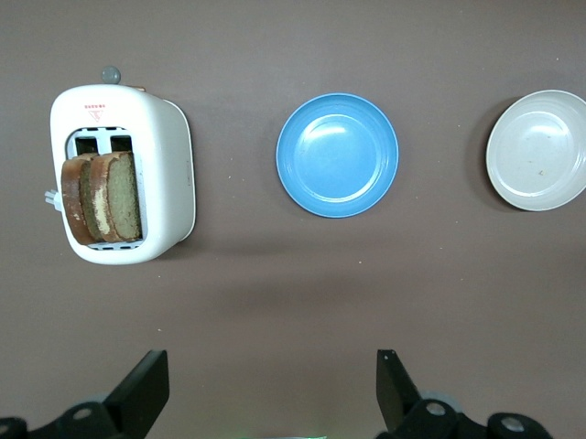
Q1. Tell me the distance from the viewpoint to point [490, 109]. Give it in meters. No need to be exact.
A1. About 0.59 m

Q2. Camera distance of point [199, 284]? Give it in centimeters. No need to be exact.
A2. About 63 cm

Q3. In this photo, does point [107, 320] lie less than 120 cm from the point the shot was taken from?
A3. Yes

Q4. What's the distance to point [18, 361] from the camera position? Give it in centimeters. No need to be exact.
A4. About 64 cm

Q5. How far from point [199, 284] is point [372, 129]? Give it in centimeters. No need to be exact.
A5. About 40 cm

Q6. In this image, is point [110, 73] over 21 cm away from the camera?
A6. Yes

